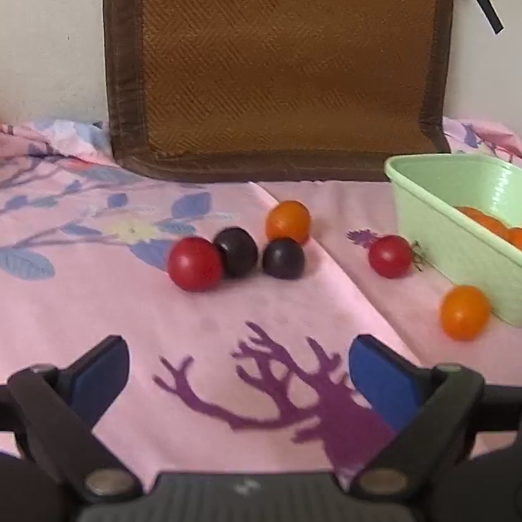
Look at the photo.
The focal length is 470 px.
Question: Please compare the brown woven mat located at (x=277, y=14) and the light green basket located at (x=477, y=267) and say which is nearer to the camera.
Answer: The light green basket sits closer.

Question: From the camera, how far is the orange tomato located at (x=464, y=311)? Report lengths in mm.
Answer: I'd estimate 231 millimeters.

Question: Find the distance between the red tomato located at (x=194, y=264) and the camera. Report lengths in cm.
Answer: 24.0 centimeters from the camera.

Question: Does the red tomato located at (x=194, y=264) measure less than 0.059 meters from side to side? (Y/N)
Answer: Y.

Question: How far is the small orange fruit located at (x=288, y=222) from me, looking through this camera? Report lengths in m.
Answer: Its depth is about 0.293 meters.

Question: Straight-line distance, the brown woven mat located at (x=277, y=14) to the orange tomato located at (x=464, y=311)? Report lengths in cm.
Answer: ~33.1 centimeters

